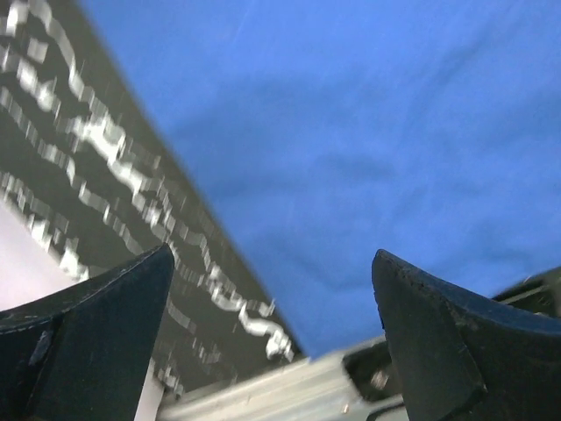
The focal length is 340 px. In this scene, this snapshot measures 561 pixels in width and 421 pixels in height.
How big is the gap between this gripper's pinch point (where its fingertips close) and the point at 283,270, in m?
0.135

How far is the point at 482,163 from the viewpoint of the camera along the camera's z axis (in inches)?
9.64

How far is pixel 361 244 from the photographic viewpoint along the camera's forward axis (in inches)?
10.64

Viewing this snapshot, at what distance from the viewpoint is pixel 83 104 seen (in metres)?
0.233

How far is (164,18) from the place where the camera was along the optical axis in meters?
0.206

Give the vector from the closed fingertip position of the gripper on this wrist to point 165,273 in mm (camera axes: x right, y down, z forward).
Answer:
(-43, 6, -8)

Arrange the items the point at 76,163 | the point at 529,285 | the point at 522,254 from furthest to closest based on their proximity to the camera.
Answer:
the point at 529,285 → the point at 522,254 → the point at 76,163

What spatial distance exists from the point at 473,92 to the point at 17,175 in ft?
1.082

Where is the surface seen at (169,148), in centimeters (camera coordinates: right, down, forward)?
(-7.3, -4.5, 24.0)

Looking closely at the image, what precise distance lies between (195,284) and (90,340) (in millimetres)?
214

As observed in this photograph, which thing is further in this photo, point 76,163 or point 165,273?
point 76,163

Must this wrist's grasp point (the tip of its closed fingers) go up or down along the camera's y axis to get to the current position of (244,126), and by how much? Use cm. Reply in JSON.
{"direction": "up", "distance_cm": 7.7}

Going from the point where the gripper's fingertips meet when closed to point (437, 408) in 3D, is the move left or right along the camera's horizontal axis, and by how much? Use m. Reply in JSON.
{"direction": "right", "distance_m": 0.045}

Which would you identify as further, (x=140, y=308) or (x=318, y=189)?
(x=318, y=189)

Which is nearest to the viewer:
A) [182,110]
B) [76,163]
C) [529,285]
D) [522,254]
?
[182,110]

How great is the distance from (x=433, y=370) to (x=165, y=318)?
0.881ft

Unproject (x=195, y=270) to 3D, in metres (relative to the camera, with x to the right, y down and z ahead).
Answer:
(-0.067, 0.049, 0.290)

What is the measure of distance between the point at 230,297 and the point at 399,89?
0.692 ft

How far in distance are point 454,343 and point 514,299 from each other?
289mm

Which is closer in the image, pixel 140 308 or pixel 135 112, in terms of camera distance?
pixel 140 308

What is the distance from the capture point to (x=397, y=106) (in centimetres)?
22.8

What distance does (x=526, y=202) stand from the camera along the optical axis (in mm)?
257

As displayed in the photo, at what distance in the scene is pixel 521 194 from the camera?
0.835 feet

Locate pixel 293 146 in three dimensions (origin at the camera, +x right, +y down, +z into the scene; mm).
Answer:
(13, -46, 238)

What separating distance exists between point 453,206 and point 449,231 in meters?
0.022

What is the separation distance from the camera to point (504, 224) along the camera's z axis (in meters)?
0.265

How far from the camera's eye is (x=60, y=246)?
28.0cm
